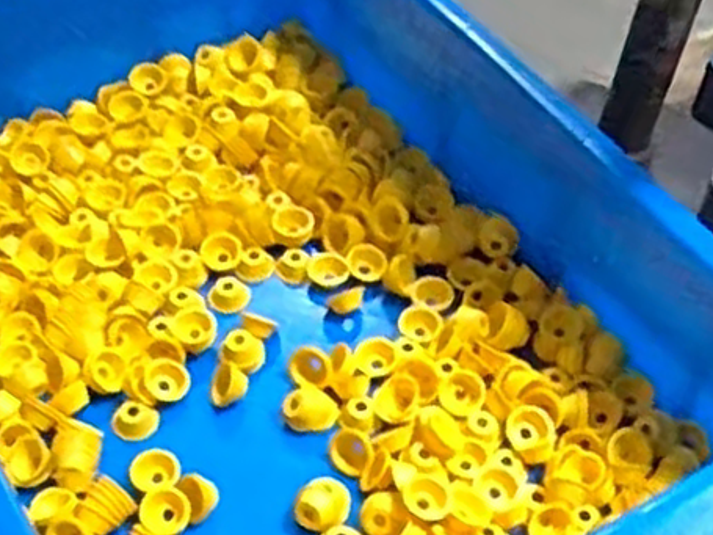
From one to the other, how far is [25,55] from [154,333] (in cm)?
20.8

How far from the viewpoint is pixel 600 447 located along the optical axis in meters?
0.54

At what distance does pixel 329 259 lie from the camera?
0.62m

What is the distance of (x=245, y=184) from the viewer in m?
0.66

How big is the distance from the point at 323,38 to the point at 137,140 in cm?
14.0

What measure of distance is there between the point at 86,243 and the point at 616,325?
30.6cm

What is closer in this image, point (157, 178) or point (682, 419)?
point (682, 419)

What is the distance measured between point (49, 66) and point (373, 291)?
25.8cm

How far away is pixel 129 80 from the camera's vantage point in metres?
0.71

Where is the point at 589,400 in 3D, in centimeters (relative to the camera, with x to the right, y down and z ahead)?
(12.3, 7.2, 55.2)

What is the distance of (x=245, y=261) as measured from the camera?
2.033 feet

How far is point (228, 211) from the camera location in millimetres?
637

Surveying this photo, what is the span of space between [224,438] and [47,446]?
92 millimetres

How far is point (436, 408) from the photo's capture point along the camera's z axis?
1.801ft

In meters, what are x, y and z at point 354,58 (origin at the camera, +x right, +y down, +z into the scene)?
(-0.002, -0.131, 0.686)

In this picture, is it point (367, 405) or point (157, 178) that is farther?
point (157, 178)

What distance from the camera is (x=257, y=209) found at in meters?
0.64

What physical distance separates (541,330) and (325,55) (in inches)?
9.81

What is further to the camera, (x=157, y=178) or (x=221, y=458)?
(x=157, y=178)

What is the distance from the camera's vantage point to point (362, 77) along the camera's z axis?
68.6cm

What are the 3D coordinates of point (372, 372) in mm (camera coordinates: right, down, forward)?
(8, 58, 567)
